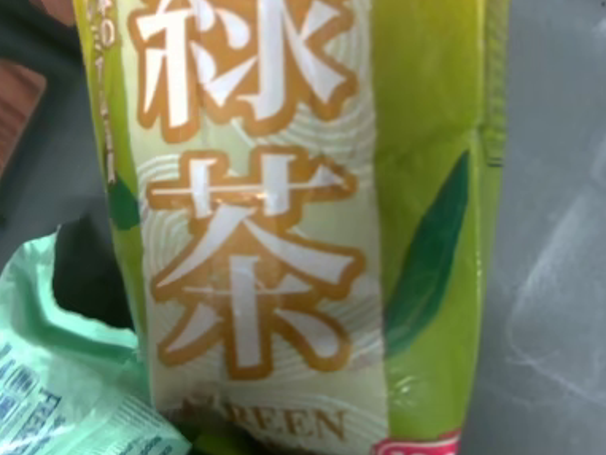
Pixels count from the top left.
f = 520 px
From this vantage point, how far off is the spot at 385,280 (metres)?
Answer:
That's 0.061 m.
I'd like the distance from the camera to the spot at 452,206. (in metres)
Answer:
Maybe 0.060 m.
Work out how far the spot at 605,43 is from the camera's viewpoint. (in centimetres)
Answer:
10.2 cm.
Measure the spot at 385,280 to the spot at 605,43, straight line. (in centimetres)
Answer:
I get 7.8 cm.
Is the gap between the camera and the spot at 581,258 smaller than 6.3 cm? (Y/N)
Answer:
N.
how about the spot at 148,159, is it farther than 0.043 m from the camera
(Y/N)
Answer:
Y.
